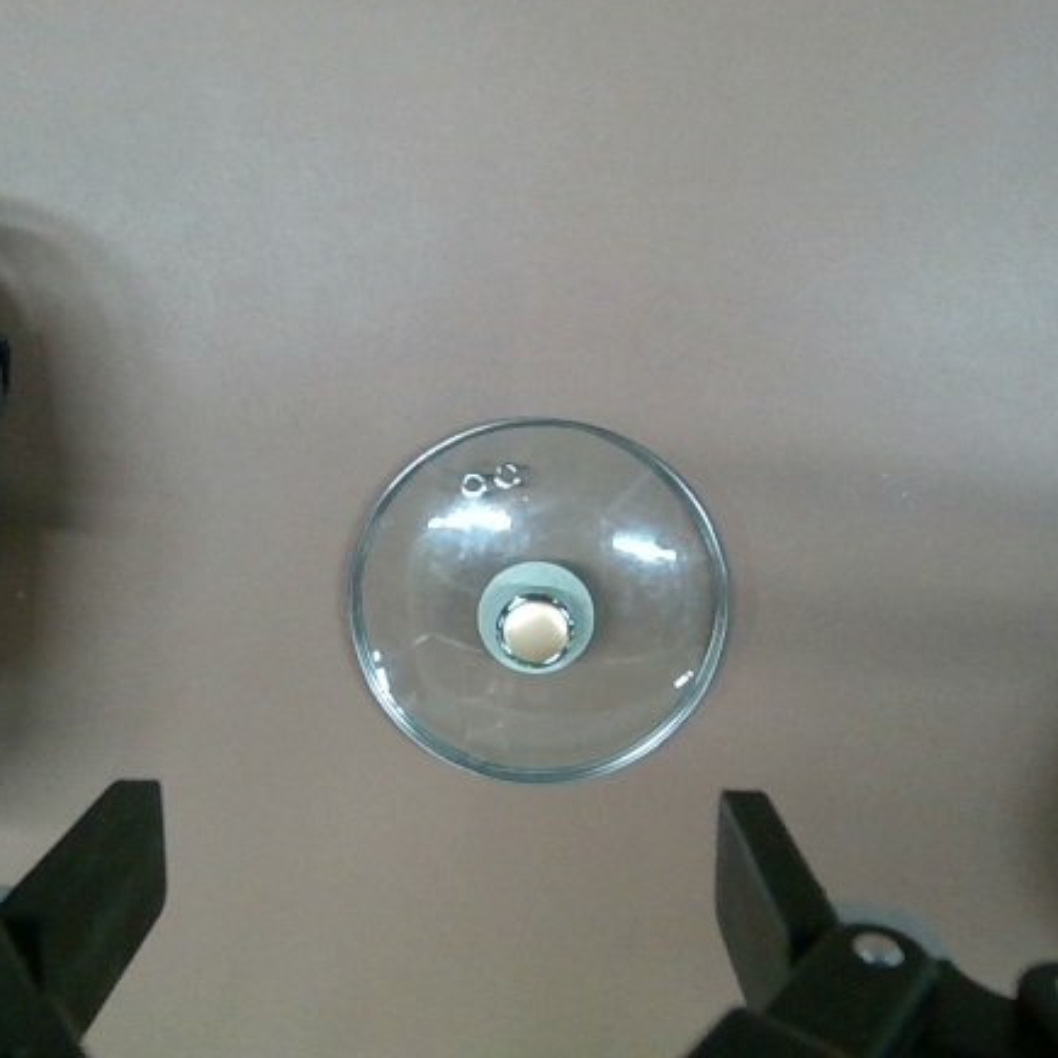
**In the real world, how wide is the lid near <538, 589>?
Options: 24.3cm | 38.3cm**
24.3cm

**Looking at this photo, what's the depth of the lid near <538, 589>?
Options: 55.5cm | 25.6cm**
55.5cm

